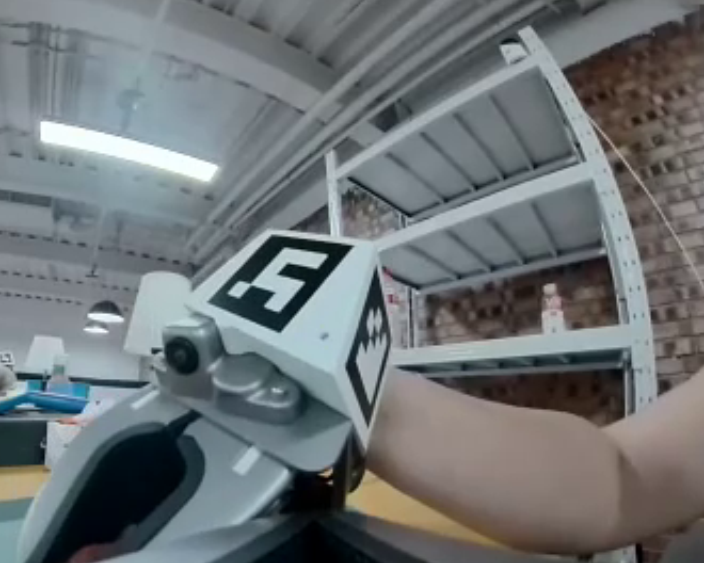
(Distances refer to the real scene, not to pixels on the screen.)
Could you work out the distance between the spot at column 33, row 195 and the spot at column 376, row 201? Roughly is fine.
Somewhere around 3.5 m.
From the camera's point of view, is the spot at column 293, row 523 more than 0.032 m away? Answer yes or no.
yes
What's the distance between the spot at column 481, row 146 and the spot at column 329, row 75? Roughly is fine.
About 1.2 m apart.
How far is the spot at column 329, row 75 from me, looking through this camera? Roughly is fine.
Its depth is about 2.1 m.
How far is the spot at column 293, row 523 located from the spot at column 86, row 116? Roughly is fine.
Around 3.2 m, point to point.
